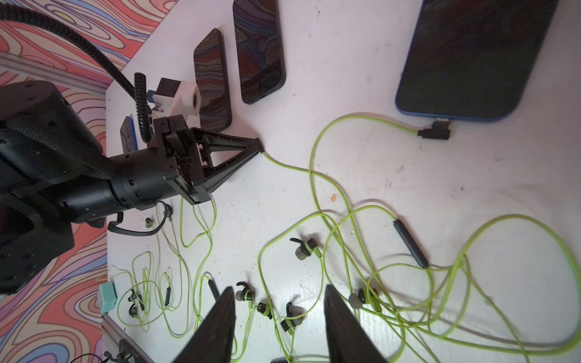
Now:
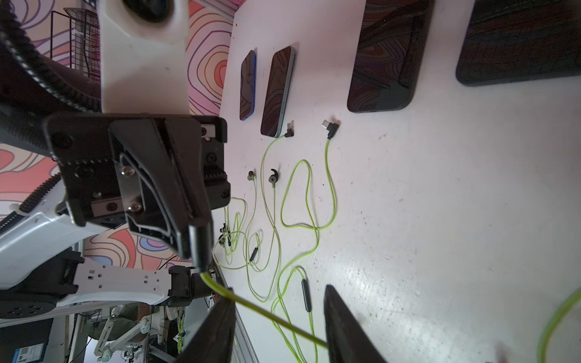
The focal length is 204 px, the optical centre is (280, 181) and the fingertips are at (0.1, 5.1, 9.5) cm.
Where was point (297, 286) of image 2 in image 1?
[207, 290]
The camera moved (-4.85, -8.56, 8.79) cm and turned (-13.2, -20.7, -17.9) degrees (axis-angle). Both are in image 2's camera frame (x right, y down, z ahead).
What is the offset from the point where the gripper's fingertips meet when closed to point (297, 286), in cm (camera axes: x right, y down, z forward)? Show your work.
Same point in image 1: (207, 290)
Lens distortion: small
Without the rotation = (207, 290) rotated by (13.2, 20.7, 17.9) degrees = (267, 218)
Shift in y = 218 - 286 = -68 px
Pixels from centre = 218 - 181 = 37 px
Depth = (focal length × move down - pixels from centre × move ahead) / shift = (204 × (-8.56) - 37 × 8.79) / (-68) = (-1746.24 - 325.23) / (-68) = -2071.47 / (-68) = 30.5 cm
Right of the camera ≈ 2.6 cm
Down from the camera ≈ 14.7 cm
Offset = (right, down, depth) - fingertips = (2.6, 14.7, 30.5) - (0.1, 5.1, 9.5) = (2.5, 9.6, 21.0) cm
Would closing now pinch that exact spot? no
